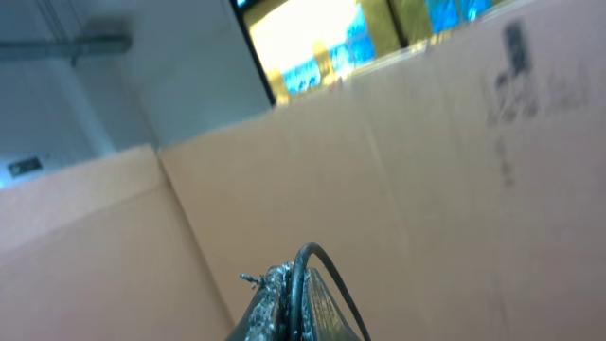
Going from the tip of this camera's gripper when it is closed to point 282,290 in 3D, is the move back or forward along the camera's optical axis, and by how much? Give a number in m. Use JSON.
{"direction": "back", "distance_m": 0.019}

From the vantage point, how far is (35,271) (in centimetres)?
76.6

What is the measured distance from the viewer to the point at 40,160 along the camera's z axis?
2629 mm

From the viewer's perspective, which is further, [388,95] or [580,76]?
[388,95]

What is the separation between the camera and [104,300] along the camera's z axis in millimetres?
846

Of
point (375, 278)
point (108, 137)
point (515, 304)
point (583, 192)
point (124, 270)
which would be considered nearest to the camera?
point (583, 192)

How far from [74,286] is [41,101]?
2.686 meters

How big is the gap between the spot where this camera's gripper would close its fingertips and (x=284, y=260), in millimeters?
724

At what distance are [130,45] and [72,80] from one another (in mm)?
643

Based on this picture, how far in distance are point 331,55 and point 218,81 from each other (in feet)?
3.697

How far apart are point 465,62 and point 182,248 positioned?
94.2 centimetres

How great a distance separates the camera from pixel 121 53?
126.02 inches

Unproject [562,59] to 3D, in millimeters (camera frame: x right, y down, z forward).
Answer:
(322, -134, 373)

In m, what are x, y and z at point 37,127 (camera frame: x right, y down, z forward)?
(-2.294, -0.360, 2.652)

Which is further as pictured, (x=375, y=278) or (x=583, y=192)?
(x=375, y=278)

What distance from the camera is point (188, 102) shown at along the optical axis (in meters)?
3.013

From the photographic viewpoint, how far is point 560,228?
442mm

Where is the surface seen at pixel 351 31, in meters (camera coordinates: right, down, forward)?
(0.345, -0.923, 2.063)

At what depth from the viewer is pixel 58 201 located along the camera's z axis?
825 millimetres

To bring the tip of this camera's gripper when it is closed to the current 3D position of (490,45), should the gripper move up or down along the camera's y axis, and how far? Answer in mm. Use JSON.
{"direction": "up", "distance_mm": 198}

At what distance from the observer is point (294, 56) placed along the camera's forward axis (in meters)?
2.337

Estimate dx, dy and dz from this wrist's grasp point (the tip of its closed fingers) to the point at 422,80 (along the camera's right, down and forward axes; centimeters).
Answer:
(18.6, -16.8, 37.0)

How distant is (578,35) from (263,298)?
48.0cm

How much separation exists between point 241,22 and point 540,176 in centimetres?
248.7

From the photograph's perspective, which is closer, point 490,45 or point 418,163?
point 490,45

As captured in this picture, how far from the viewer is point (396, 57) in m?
0.475

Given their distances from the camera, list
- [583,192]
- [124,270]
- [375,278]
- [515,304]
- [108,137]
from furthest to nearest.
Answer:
[108,137] → [124,270] → [375,278] → [515,304] → [583,192]
